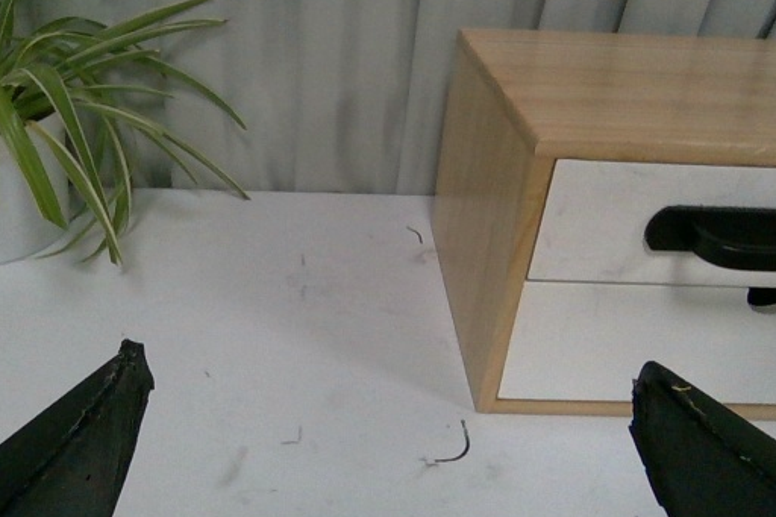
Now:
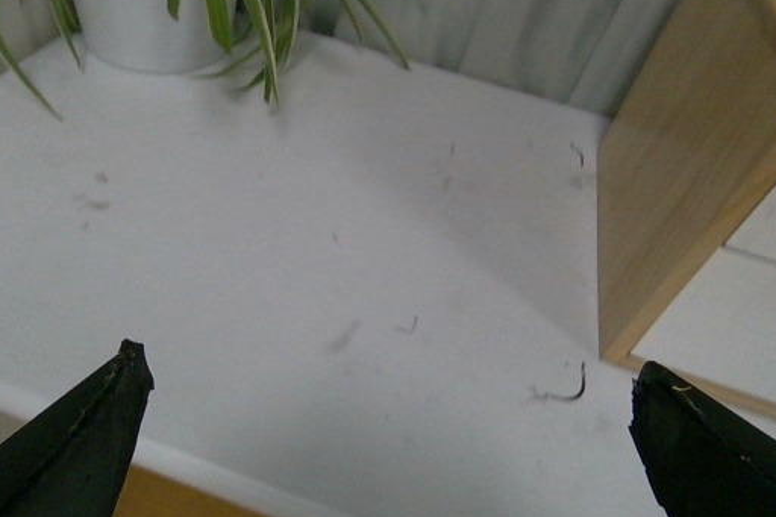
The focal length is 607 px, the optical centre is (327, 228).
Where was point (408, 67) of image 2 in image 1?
[247, 197]
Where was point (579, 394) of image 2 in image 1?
[466, 450]
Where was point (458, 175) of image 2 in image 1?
[312, 282]
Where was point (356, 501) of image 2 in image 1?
out of view
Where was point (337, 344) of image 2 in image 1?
[228, 478]
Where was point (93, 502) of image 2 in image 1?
on the gripper
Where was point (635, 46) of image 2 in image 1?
[432, 132]
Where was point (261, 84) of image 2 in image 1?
[106, 249]
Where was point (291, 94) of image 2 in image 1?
[140, 250]
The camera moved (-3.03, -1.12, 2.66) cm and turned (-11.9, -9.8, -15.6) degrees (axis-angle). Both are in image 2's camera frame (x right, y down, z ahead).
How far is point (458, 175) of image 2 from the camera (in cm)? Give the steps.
Match in image 1: (312, 282)
Lens distortion: small
Corrected for the turn = (312, 282) rotated by (11.9, 9.8, 15.6) degrees = (419, 165)
Parallax in x = 419 - 458 = -39 px
Pixels from centre = 419 - 327 = 92 px
Depth = (focal length * move right - pixels from centre * move ahead) / parallax = (607 * (-3.03) - 92 * 2.66) / (-39) = (-1839.21 - 244.72) / (-39) = -2083.93 / (-39) = 53.4 cm
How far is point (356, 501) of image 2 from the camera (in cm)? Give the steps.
Match in image 1: out of view, so can't triangulate
Depth by eye ~ 30.8 cm
